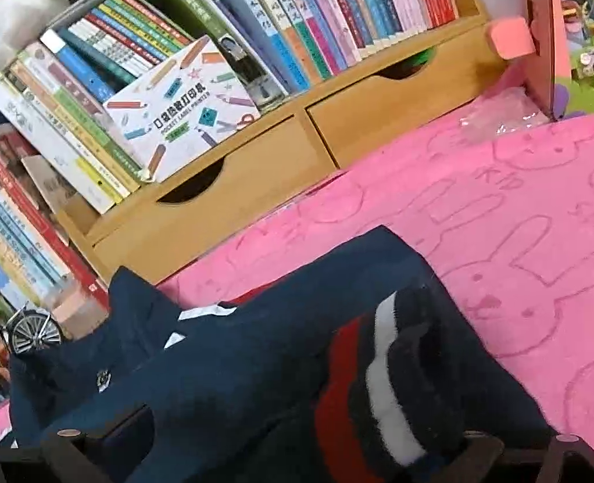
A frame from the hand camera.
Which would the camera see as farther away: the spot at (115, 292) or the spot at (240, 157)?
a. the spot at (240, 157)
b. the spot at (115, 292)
a. the spot at (240, 157)
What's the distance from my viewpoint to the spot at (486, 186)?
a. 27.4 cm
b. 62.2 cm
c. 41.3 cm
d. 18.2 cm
a. 27.4 cm
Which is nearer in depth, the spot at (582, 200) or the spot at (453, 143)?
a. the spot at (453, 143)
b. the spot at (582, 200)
b. the spot at (582, 200)
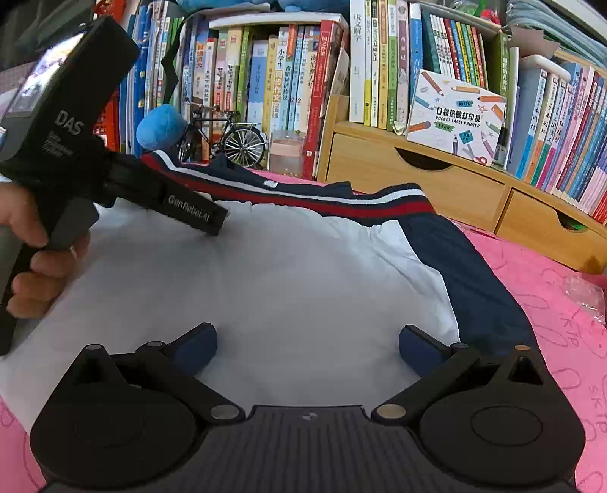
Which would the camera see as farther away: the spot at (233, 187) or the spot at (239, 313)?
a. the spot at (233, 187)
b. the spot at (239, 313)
a. the spot at (233, 187)
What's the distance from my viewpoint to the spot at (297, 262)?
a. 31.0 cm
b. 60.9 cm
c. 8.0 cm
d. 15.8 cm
d. 15.8 cm
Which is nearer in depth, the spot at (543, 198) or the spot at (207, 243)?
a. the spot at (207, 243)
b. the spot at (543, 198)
a. the spot at (207, 243)
